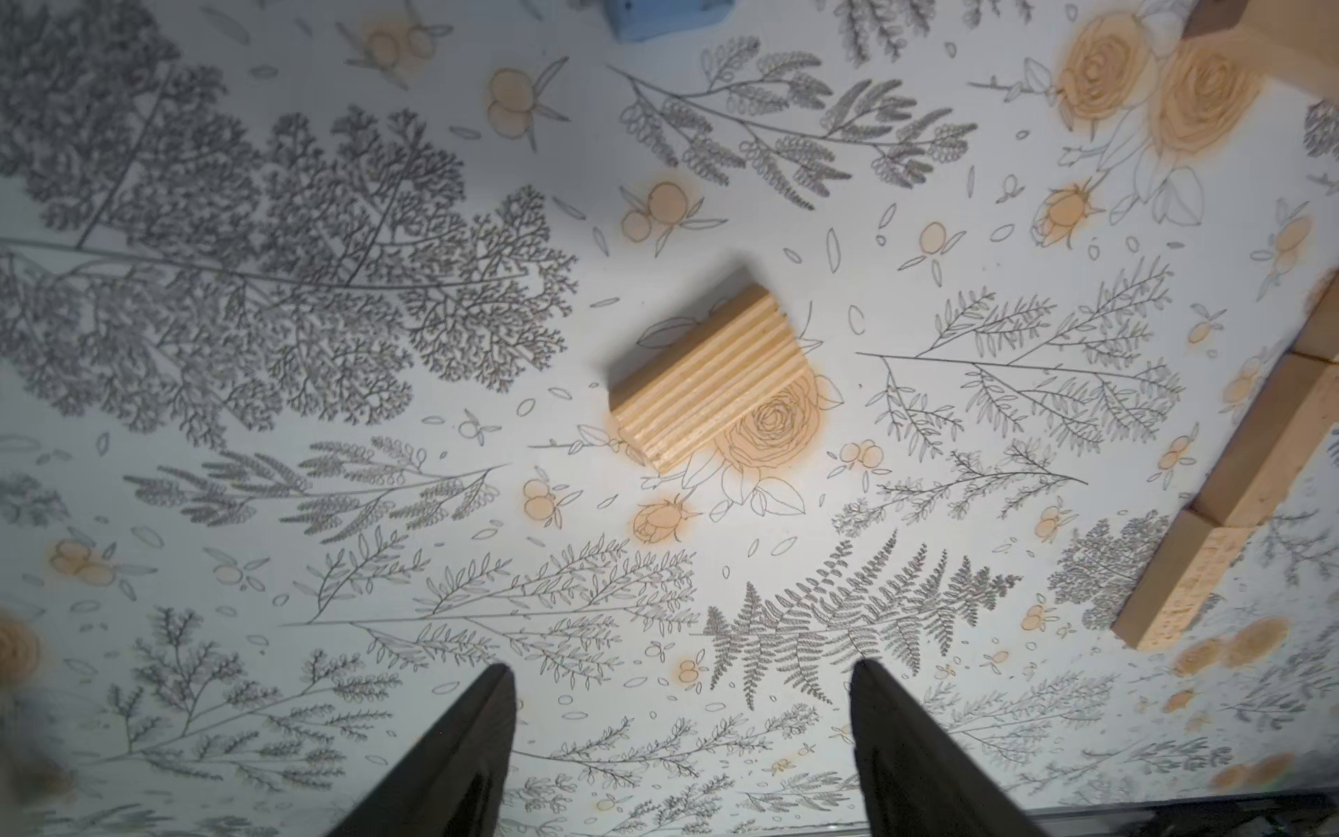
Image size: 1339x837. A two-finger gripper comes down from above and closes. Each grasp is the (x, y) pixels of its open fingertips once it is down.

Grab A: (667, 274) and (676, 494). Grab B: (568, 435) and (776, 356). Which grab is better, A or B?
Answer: A

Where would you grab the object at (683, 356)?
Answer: [[661, 310], [742, 433]]

